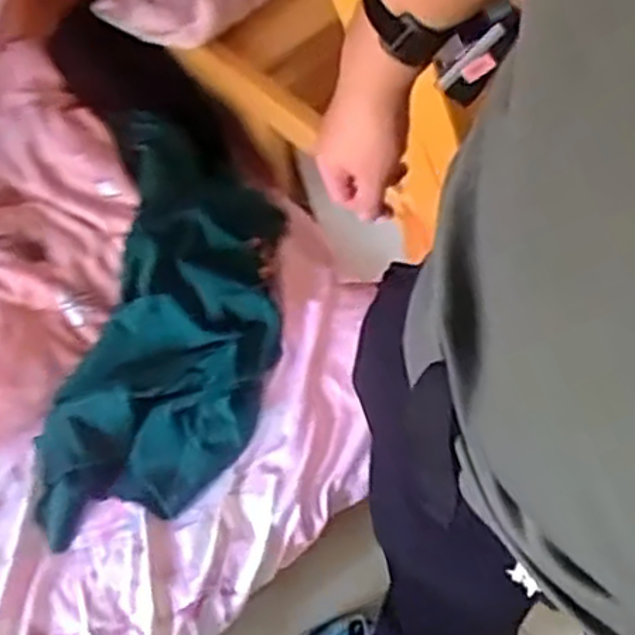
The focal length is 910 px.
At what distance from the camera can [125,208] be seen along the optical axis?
122.7 centimetres

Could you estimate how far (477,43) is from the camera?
59.1 cm

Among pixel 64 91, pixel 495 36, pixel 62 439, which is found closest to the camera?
pixel 495 36

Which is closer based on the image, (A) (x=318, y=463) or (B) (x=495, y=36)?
(B) (x=495, y=36)

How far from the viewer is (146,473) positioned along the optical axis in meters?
1.160

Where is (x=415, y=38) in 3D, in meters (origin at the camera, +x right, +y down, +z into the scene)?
(0.063, -0.181, 0.586)

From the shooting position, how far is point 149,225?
3.809 feet

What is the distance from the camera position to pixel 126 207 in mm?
1227

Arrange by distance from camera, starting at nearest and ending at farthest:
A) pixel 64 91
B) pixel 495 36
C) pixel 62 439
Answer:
1. pixel 495 36
2. pixel 62 439
3. pixel 64 91

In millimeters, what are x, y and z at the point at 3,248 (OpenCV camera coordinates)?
(-408, -91, 1209)

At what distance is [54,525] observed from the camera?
114.3cm

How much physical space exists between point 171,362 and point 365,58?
2.090 ft

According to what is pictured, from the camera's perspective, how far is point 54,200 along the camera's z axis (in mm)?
1262

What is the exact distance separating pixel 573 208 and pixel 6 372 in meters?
0.899

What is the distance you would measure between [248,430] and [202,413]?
61 millimetres

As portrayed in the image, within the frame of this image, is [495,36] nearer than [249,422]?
Yes

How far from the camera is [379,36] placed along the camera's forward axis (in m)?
0.600

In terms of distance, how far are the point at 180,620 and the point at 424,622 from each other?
11.17 inches

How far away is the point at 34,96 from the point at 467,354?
1091 millimetres

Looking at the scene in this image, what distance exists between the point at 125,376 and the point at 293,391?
0.698 feet

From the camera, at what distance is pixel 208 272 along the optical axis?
3.894 feet

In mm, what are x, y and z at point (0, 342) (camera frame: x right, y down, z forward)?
(-392, 31, 1153)

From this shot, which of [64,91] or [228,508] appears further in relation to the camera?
[64,91]
